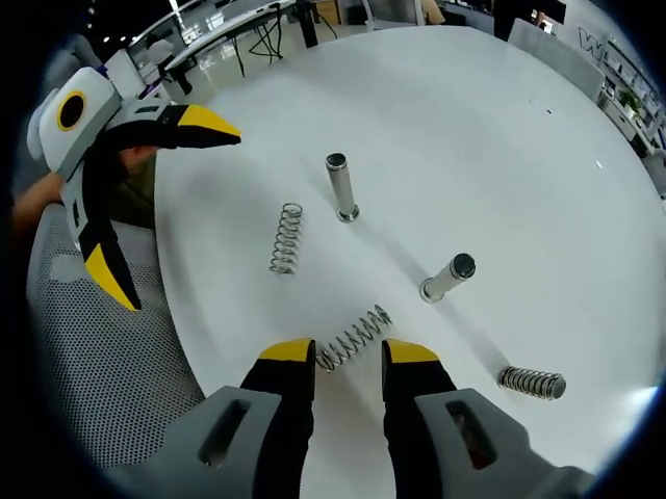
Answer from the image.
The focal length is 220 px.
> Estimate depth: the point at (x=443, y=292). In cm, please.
It's about 11.0 cm away.
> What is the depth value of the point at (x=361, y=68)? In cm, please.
Depth: 26.9 cm.
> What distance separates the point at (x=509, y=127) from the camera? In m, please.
Roughly 0.183 m.
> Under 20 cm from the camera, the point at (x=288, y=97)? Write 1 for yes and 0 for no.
0
